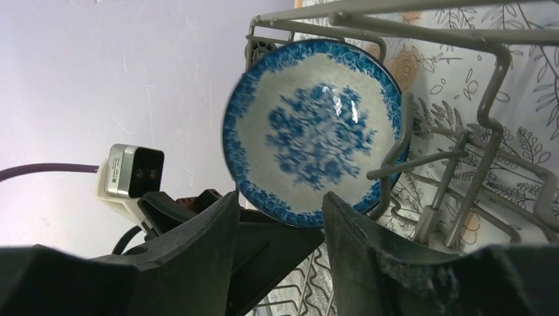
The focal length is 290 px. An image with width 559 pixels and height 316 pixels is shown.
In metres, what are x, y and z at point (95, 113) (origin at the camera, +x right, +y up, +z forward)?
(-0.308, 0.079, 0.467)

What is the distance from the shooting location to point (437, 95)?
0.163 meters

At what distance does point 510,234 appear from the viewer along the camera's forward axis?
0.122m

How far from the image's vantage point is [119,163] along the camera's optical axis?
22.1cm

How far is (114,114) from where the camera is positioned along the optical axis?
1.555ft

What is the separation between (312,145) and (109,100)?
42.5cm

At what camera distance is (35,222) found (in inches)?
20.56

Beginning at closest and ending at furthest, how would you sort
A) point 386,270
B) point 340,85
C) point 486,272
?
point 486,272 → point 386,270 → point 340,85

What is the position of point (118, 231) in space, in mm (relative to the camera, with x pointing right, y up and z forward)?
(-330, -142, 573)

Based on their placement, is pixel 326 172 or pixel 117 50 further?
pixel 117 50

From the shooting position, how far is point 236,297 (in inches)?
7.11

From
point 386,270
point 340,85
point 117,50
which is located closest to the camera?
point 386,270

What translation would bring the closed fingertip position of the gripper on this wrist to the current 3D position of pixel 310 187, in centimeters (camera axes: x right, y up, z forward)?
(1.8, 0.2, 2.7)

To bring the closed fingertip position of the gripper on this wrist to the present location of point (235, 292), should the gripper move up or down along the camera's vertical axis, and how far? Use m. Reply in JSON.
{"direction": "down", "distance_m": 0.066}

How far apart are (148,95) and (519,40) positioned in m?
0.483

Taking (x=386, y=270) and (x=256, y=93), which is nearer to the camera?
(x=386, y=270)

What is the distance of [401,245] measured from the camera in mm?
75

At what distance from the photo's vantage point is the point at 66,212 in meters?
0.529

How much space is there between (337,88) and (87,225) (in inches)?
23.03

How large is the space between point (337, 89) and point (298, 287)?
0.302 metres

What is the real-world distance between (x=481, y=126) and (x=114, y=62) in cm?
49.0

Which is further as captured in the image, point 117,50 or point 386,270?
point 117,50

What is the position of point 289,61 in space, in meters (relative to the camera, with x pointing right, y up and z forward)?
(0.005, 0.061, 0.173)

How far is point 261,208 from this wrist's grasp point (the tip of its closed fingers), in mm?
27

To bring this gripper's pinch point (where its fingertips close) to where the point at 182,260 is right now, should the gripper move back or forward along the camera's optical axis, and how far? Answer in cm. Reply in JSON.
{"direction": "back", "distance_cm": 8.1}

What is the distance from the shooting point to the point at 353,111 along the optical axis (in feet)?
0.559

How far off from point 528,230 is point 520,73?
66 mm
